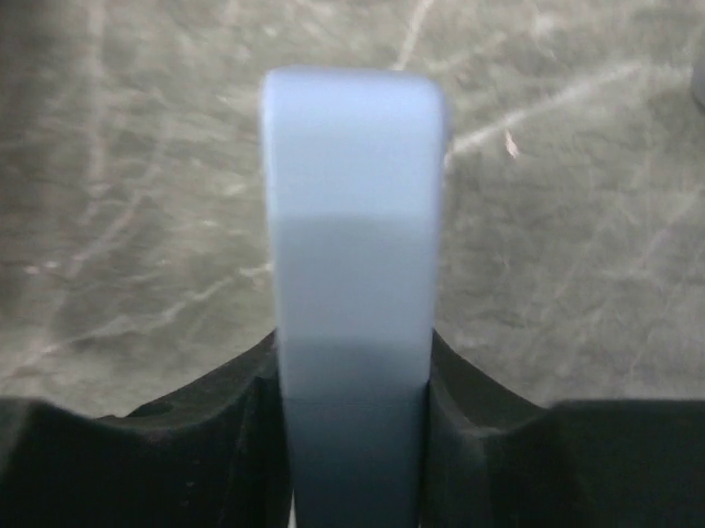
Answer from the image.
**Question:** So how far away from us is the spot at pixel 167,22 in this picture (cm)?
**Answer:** The depth is 20.3 cm.

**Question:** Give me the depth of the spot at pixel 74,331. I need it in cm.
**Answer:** Somewhere near 20.9 cm.

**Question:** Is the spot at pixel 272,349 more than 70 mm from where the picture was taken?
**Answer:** Yes.

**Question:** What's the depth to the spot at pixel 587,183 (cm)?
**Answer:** Approximately 16.1 cm.

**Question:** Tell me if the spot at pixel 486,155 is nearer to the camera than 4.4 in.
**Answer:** No.

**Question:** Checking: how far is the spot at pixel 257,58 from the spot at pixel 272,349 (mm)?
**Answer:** Estimated: 134 mm.

